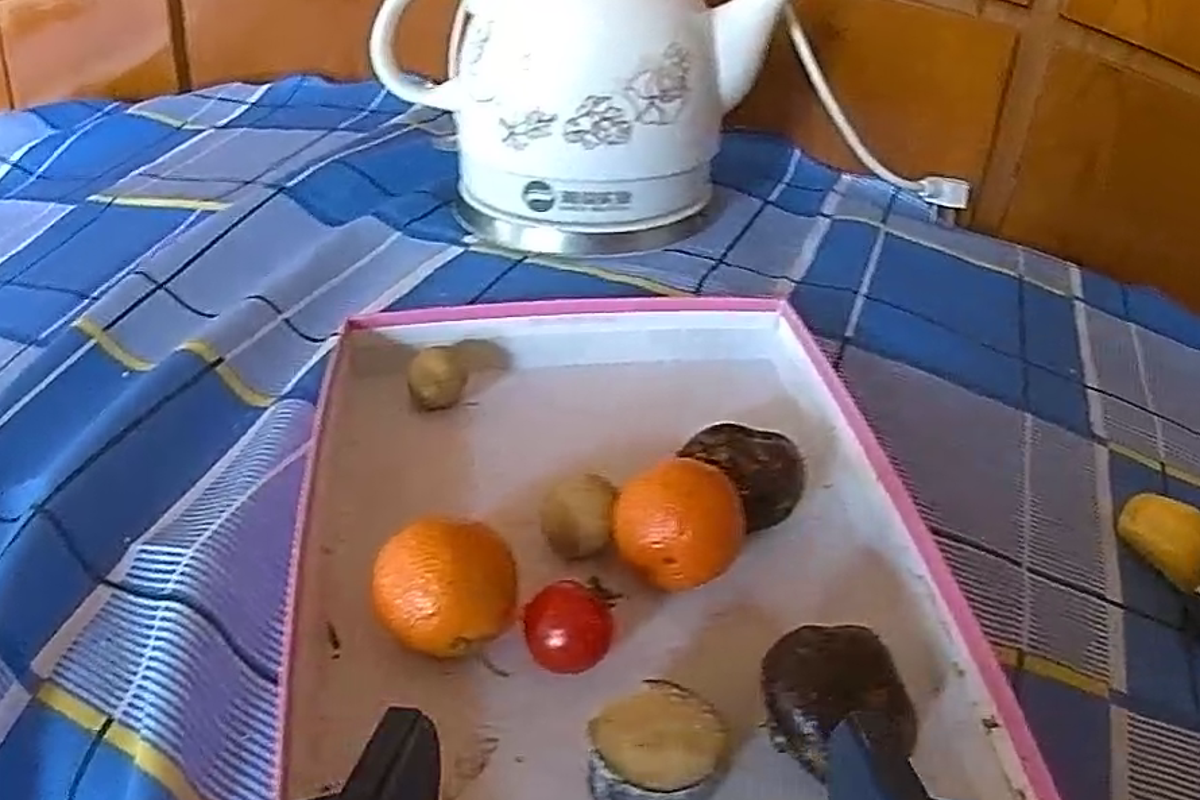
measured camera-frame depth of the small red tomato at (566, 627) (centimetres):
22
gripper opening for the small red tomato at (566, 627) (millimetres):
26
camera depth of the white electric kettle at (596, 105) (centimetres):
38
